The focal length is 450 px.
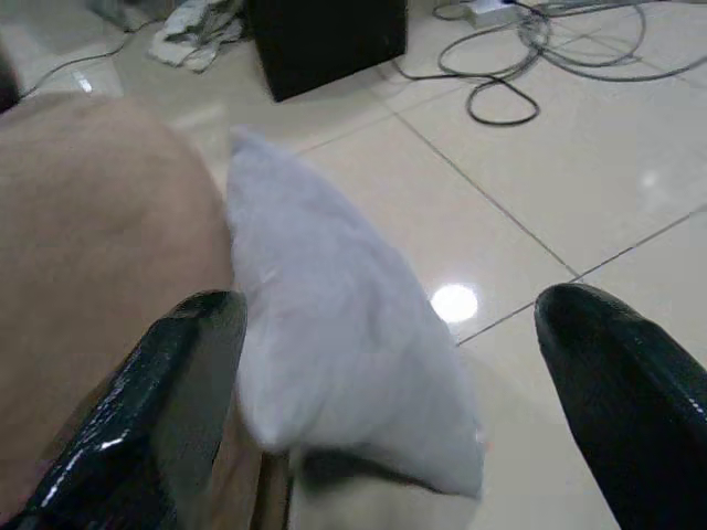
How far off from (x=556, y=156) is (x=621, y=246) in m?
0.226

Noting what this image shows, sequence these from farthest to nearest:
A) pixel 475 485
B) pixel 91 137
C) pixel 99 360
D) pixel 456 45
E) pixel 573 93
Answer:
1. pixel 456 45
2. pixel 573 93
3. pixel 475 485
4. pixel 91 137
5. pixel 99 360

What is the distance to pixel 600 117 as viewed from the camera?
90.1 cm

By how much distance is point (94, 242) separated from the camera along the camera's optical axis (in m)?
0.301

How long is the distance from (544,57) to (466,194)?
478 mm

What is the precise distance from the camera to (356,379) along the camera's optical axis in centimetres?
28.7

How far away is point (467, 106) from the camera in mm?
971

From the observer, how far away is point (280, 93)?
3.479 ft

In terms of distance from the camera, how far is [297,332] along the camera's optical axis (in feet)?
0.846

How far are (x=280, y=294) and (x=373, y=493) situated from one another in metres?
0.377

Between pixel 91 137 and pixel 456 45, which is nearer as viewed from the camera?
pixel 91 137

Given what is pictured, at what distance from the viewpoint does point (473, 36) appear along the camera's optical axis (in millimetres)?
1145

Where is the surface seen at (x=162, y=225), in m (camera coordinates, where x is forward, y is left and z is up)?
(0.320, 0.138, 0.028)

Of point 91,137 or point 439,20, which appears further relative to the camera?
point 439,20

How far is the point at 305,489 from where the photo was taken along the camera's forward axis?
0.550m

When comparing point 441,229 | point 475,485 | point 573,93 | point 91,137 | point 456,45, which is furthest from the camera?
point 456,45

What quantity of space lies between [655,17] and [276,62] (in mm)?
911

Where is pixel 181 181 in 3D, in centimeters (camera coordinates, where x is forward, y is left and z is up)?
(36.3, 14.2, 6.7)

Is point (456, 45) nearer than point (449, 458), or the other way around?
point (449, 458)

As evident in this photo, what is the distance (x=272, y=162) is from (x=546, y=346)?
292 mm

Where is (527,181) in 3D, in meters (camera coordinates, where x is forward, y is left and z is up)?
(0.827, -0.310, 0.153)

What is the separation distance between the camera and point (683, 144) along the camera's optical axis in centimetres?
83.8

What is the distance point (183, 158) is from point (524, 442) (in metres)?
0.497
